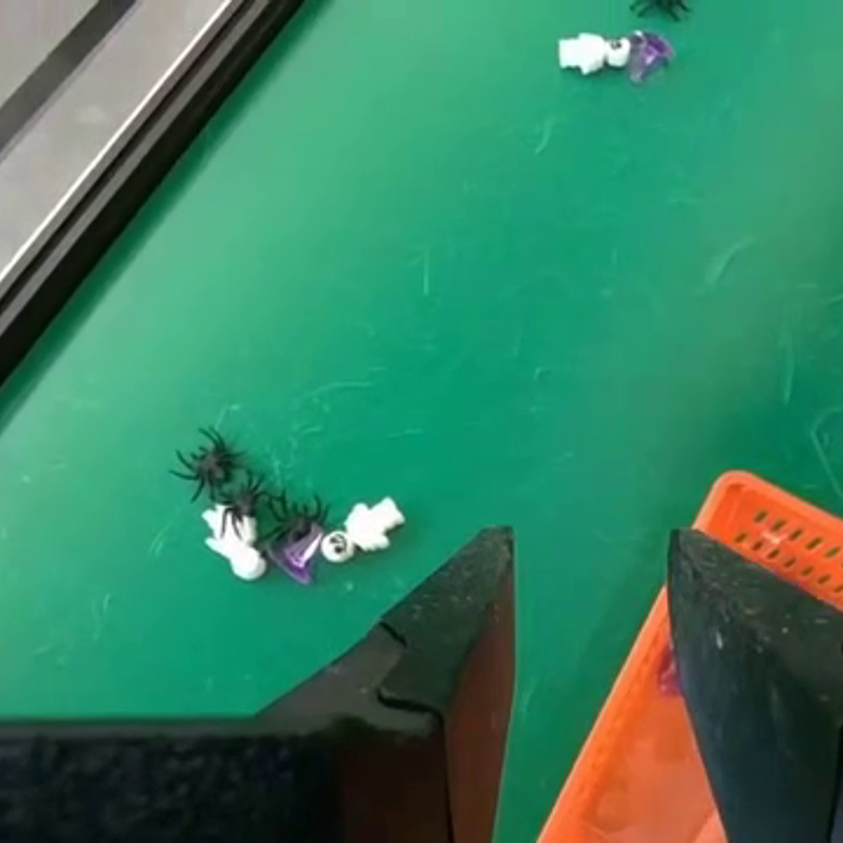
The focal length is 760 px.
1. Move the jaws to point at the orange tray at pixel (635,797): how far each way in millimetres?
right: 32, down: 174
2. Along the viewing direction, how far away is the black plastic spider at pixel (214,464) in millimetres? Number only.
338
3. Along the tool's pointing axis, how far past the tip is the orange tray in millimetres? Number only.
125
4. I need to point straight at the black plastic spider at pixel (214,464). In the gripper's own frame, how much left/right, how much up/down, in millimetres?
left: 149, down: 75
